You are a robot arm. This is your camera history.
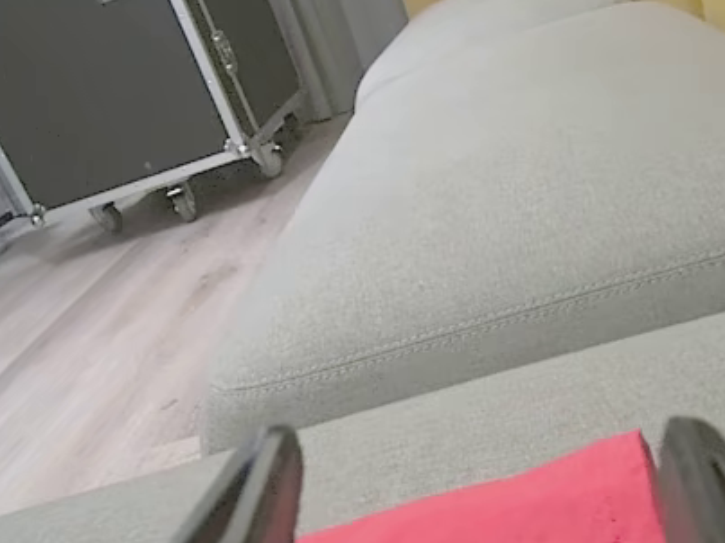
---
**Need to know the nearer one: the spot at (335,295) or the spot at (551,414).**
the spot at (551,414)

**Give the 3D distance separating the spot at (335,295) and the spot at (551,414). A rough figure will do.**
31 cm

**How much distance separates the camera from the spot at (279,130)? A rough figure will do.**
334 cm

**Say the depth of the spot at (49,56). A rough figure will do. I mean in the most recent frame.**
267 cm

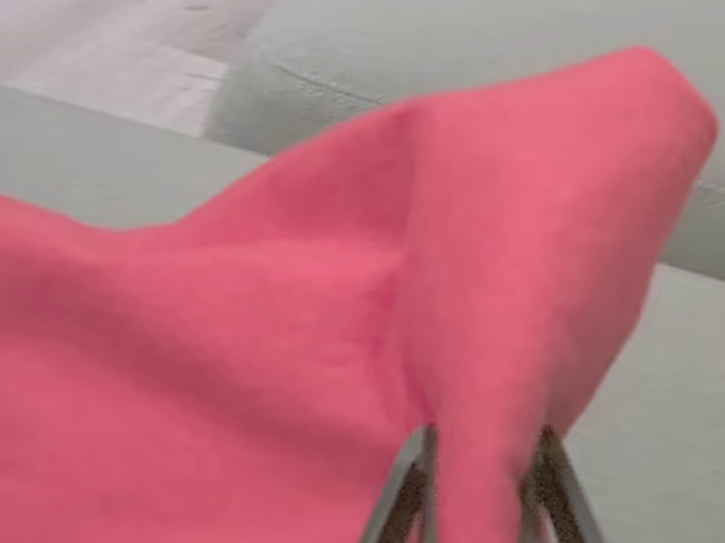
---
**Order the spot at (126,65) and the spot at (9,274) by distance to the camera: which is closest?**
the spot at (9,274)

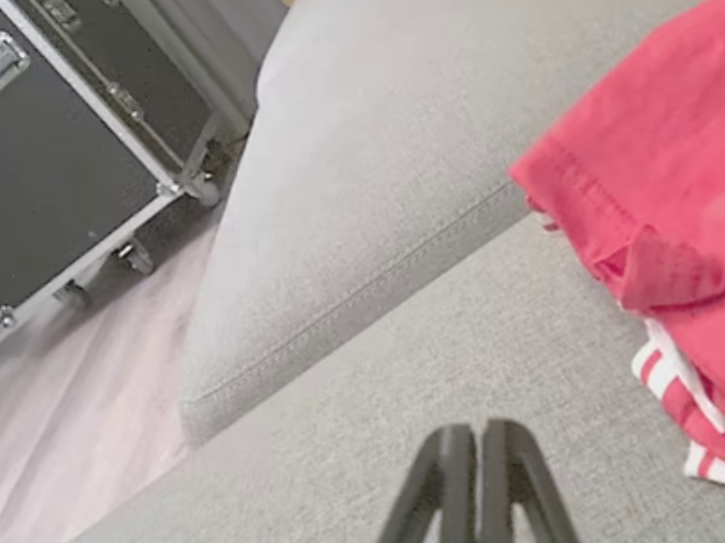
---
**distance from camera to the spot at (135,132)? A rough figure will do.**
271 cm

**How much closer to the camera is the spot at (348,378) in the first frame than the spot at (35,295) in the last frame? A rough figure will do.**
225 cm

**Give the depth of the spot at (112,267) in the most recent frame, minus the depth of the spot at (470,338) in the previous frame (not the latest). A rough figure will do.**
311 cm

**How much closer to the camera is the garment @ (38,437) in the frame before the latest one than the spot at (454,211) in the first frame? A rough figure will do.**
56 cm

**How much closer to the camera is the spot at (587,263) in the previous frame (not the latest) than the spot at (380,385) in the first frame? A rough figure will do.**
48 cm

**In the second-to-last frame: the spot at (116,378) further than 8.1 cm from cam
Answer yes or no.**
yes

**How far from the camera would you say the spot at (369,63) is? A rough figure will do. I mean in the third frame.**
99 cm

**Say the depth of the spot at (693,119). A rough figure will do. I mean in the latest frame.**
23 cm

